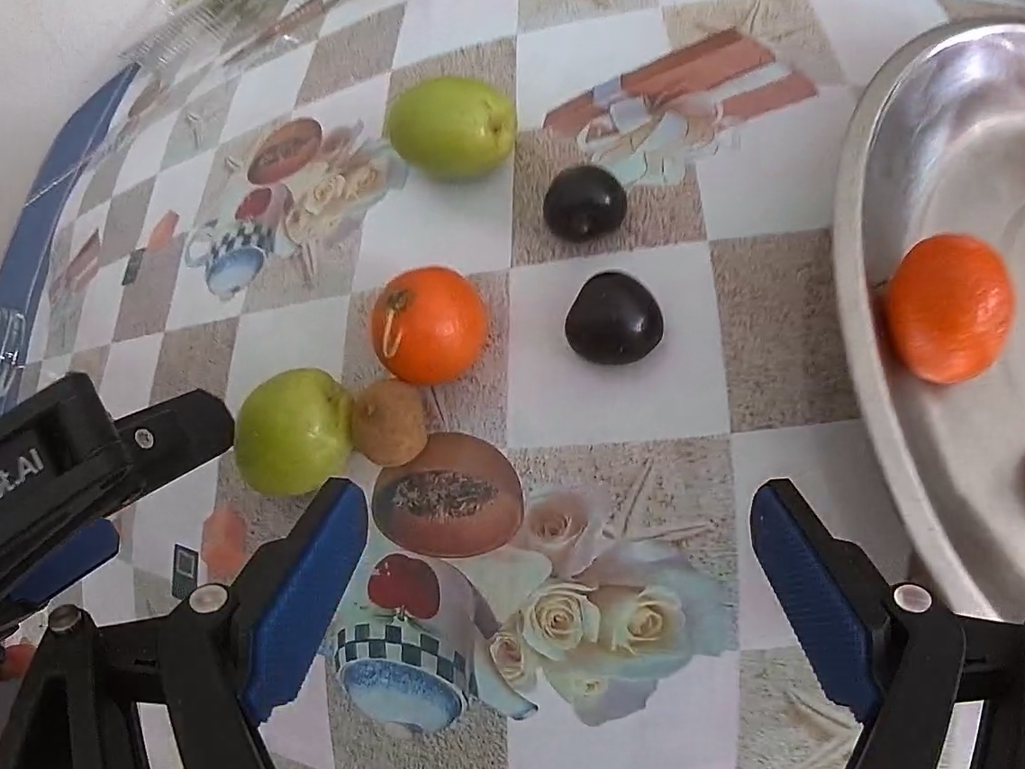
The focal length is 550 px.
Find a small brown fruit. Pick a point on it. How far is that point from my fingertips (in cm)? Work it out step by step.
Where the fingertips would meet: pixel (559, 489), depth ≈ 12.9 cm
Small brown fruit: pixel (389, 419), depth ≈ 15.6 cm
Forward = object depth - fingertip depth = 15.6 - 12.9 = 2.7 cm
Right of the fingertips ≈ -5.0 cm
Down from the fingertips ≈ -1.2 cm
Straight-line distance = sqrt(forward^2 + right^2 + down^2) = sqrt(2.7^2 + (-5.0)^2 + (-1.2)^2) = 5.8 cm
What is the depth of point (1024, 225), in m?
0.135
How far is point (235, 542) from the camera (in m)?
0.181
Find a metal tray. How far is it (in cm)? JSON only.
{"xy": [960, 131], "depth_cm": 14.6}
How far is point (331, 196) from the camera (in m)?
0.227
